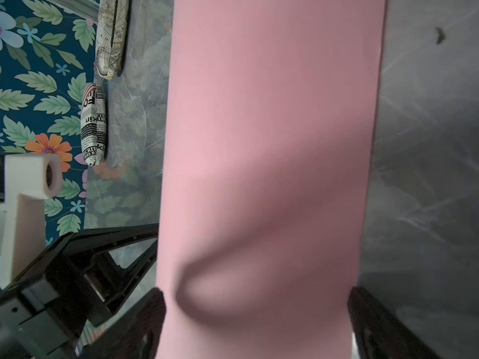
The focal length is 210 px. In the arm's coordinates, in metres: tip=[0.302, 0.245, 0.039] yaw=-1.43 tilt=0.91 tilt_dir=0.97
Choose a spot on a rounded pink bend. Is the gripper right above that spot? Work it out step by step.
Rounded pink bend: pixel (266, 159)
Where the gripper would land: (253, 299)
Gap right in the picture ≈ 0.009 m
Gap up in the picture ≈ 0.058 m
Picture right, in the arm's axes = (cos(yaw), sin(yaw)) = (cos(-1.43), sin(-1.43)) = (0.140, -0.990)
Picture up, in the arm's axes = (-sin(yaw), cos(yaw)) = (0.990, 0.140)
Move = gap right · picture right + gap up · picture up = 0.009 · (0.140, -0.990) + 0.058 · (0.990, 0.140) = (0.059, -0.001) m
New position = tip + move = (0.302, 0.245) + (0.059, -0.001) = (0.361, 0.244) m
Distance to move = √(0.059² + (-0.001)²) = 0.059 m
Lined up (within 0.02 m)? 0.059 ≥ 0.02, so no
